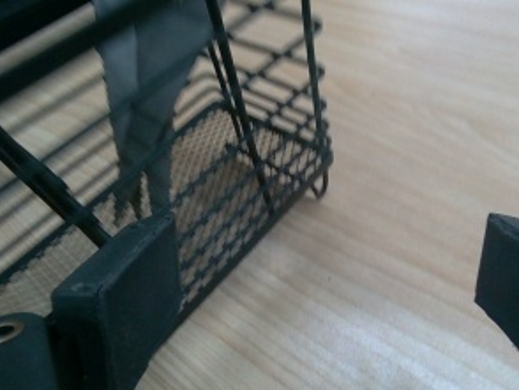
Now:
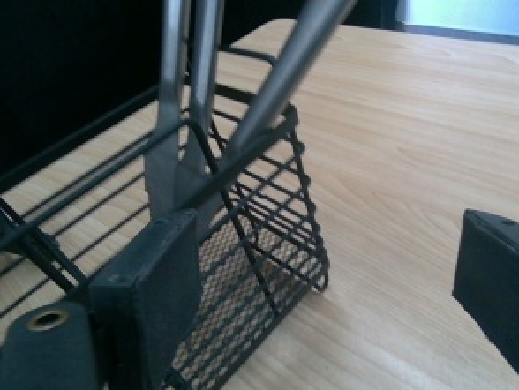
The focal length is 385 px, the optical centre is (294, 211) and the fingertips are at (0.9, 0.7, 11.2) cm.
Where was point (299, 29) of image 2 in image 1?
out of view
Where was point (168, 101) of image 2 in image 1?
out of view
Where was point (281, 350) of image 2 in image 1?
[274, 261]
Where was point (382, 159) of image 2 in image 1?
[381, 60]
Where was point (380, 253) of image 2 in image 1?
[385, 156]
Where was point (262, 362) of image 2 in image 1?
[251, 276]
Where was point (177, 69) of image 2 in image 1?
out of view
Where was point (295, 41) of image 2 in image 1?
out of view
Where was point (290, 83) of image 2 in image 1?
out of view
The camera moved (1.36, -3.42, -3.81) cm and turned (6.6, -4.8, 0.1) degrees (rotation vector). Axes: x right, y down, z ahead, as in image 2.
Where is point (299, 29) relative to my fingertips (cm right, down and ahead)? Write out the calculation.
Match in image 1: out of view, so can't triangulate
Depth ~ 12.1 cm
Right of the camera = (x - centre x) * depth / focal length = (299 - 294) * 12.1 / 385 = 0.2 cm
Down from the camera = (y - centre y) * depth / focal length = (29 - 211) * 12.1 / 385 = -5.7 cm
Offset = (right, down, depth) - fingertips = (0.2, -5.7, 12.1) - (0.9, 0.7, 11.2) = (-0.7, -6.4, 0.9) cm
Between the fingers? no
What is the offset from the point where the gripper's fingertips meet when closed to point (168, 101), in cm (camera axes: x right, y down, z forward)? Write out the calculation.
Match in image 1: out of view, so can't triangulate
Depth ~ 17.7 cm
Right of the camera = (x - centre x) * depth / focal length = (168 - 294) * 17.7 / 385 = -5.8 cm
Down from the camera = (y - centre y) * depth / focal length = (101 - 211) * 17.7 / 385 = -5.1 cm
Offset = (right, down, depth) - fingertips = (-5.8, -5.1, 17.7) - (0.9, 0.7, 11.2) = (-6.7, -5.8, 6.5) cm
Between the fingers? no
